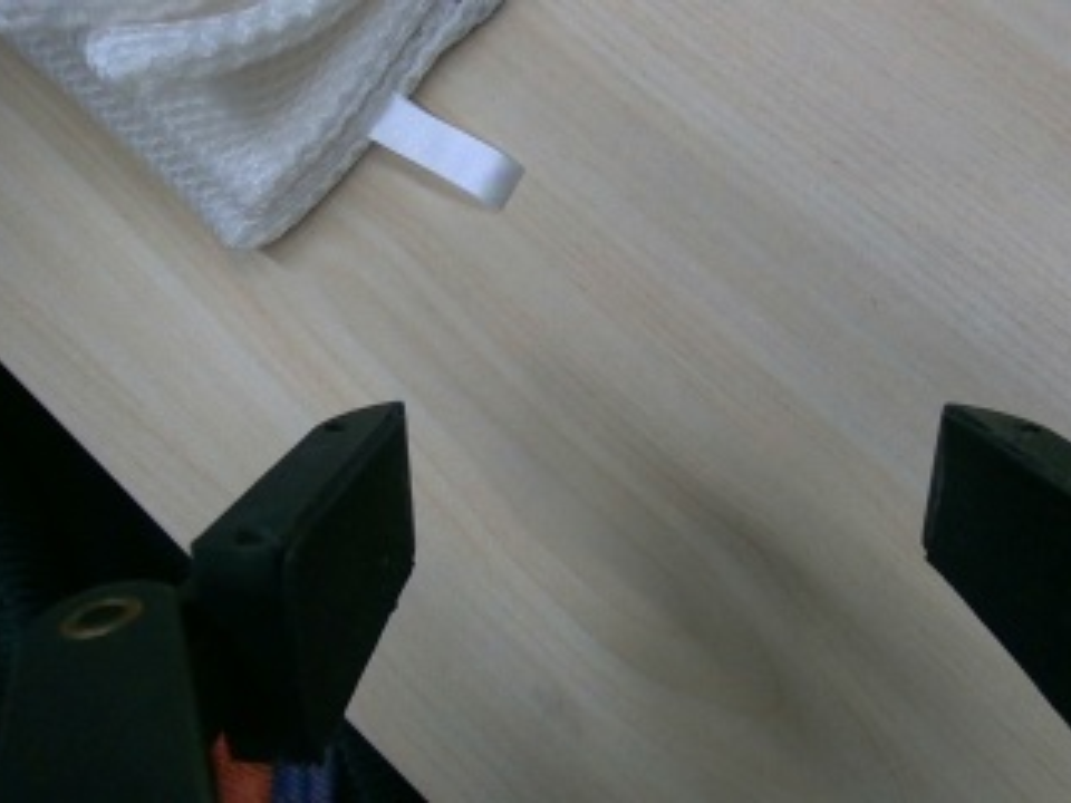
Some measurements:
### Give me the width of the tag, please. Report lengths in cm.
About 1.1 cm

### longest dimension the tag
Report lengths in cm.
About 3.2 cm

### Say the depth of the tag. Report lengths in cm.
About 15.1 cm

